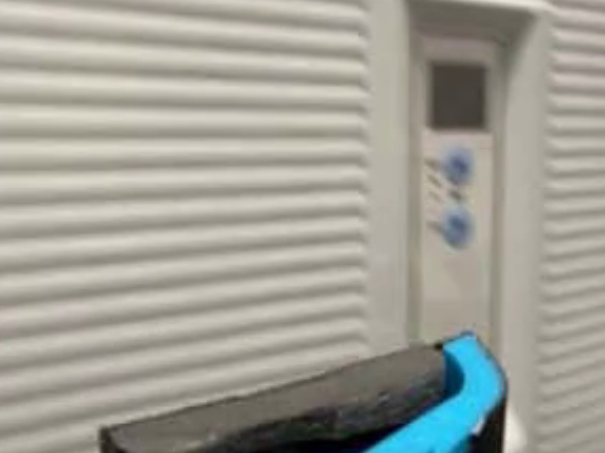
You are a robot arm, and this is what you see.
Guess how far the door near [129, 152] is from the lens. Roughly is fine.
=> 22 cm
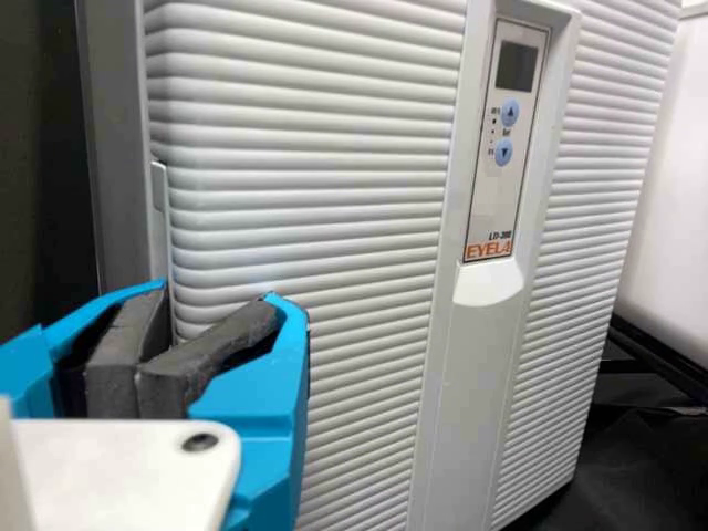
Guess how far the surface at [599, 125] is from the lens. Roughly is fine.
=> 28 cm
